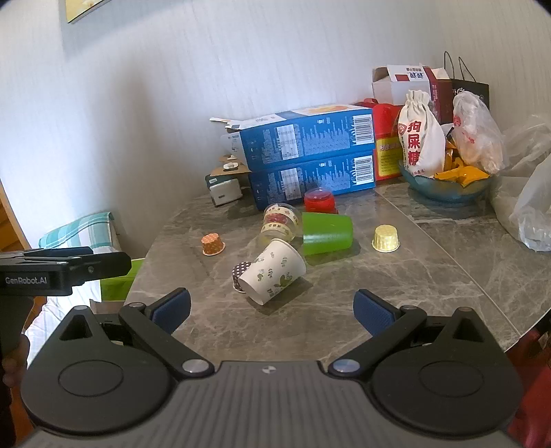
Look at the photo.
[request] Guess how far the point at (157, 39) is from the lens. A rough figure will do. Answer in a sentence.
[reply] I'd say 0.61 meters.
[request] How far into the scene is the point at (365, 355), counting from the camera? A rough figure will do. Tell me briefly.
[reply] 0.06 meters.
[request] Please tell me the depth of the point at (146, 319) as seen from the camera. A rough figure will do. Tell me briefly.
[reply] Depth: 0.08 meters.
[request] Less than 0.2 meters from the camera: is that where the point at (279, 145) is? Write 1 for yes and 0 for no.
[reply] 0
